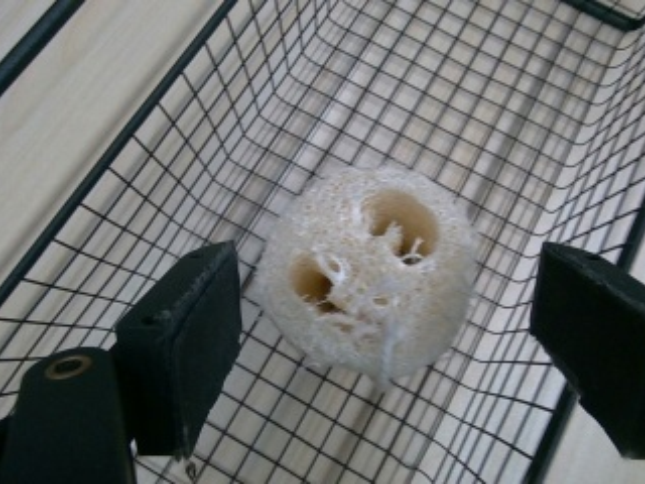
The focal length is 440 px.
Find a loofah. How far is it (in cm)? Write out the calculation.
Location: (367, 269)
Opposite edges: (272, 237), (468, 300)
Span in pixels = √((468 - 272)² + (300 - 237)²) = 206 px
Actual span ≈ 5.7 cm
Depth = focal length × actual span / span in pixels = 440 × 5.7 / 206 = 12.2 cm
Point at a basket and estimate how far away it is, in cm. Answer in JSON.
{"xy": [525, 97], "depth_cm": 22.5}
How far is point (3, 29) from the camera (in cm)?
22.3
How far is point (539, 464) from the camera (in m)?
0.109
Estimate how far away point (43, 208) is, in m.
0.203
